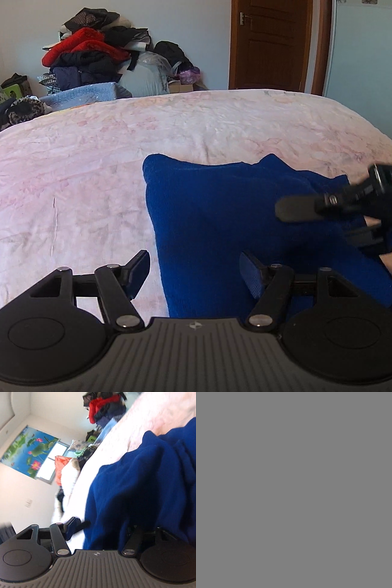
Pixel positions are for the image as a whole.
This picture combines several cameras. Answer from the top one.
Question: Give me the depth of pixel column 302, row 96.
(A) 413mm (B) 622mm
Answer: B

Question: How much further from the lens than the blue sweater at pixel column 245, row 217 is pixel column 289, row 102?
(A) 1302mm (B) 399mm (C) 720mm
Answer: B

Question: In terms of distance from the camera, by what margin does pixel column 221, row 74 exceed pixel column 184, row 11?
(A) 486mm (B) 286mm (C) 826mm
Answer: A

